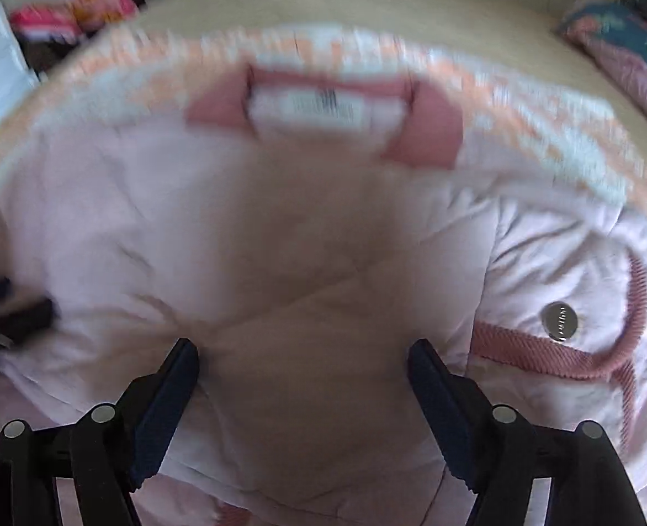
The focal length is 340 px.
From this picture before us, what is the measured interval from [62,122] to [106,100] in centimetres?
7.0

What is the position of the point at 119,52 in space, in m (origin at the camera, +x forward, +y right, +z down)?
(0.398, -0.326, -0.344)

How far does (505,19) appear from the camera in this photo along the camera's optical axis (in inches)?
26.44

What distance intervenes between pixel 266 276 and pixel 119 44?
0.536m

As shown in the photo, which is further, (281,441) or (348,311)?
(348,311)

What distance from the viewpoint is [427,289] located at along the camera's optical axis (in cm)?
13.5

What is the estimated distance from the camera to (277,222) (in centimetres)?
14.8

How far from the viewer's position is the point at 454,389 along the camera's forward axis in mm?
87

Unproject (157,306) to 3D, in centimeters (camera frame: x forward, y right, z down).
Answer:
(13.1, -7.0, 1.9)

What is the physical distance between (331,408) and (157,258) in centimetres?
9.9

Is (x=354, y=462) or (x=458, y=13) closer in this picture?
(x=354, y=462)

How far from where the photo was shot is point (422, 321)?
5.05 inches

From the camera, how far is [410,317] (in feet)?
0.423

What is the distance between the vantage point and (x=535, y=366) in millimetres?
122

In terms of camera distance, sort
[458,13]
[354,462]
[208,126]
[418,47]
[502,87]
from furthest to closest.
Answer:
[458,13] → [418,47] → [502,87] → [208,126] → [354,462]

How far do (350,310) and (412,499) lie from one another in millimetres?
78

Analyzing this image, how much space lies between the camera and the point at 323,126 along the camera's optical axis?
0.250 metres

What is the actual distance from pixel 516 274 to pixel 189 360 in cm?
14.4

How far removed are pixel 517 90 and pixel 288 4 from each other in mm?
536

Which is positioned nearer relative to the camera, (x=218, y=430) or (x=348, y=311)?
(x=218, y=430)

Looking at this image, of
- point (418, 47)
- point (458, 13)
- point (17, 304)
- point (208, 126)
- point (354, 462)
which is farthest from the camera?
point (458, 13)

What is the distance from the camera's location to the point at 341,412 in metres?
0.112

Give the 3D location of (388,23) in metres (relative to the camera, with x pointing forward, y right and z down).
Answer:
(0.506, 0.128, -0.441)
